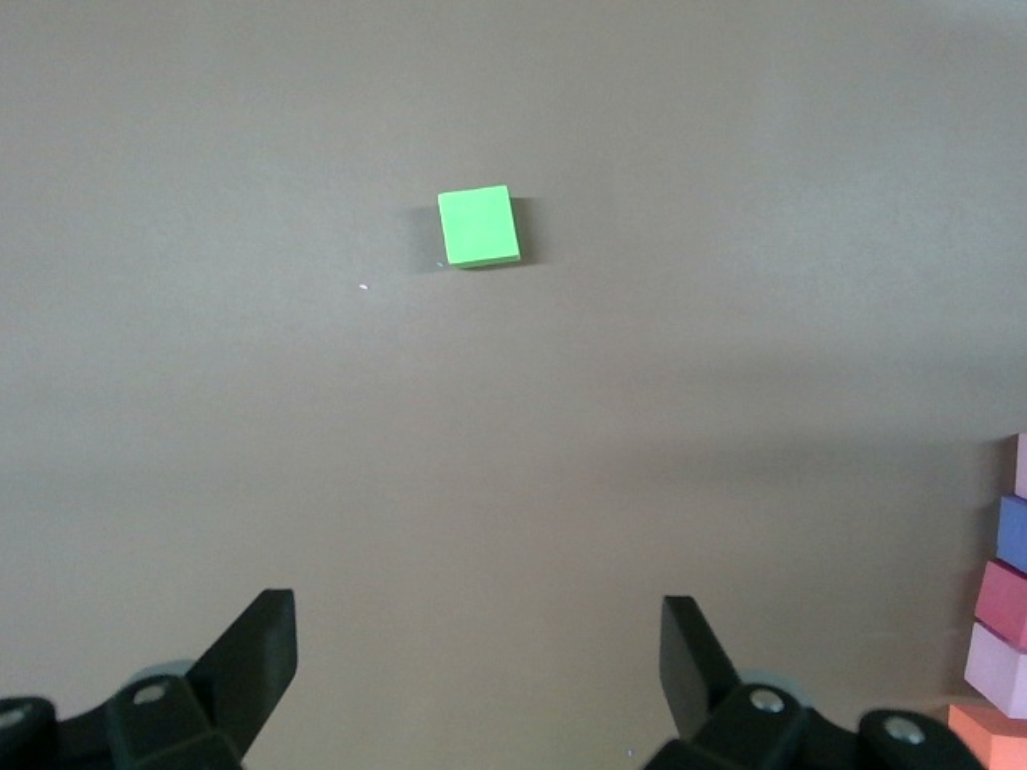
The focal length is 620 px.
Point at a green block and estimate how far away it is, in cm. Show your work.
Position in the image: (478, 233)
Opposite edges: (473, 190), (484, 264)
Span in the image = √((484 − 473)² + (264 − 190)²) = 75 px
Actual span ≈ 6.2 cm
Distance = focal length × actual span ÷ span in the image = 620 × 6.2 ÷ 75 = 51.3 cm
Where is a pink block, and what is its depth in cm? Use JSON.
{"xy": [997, 666], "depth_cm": 58.9}
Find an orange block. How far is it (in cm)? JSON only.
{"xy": [997, 738], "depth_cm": 58.9}
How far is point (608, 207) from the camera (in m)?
0.58
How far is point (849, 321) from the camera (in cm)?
58.3
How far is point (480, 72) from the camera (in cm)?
56.2
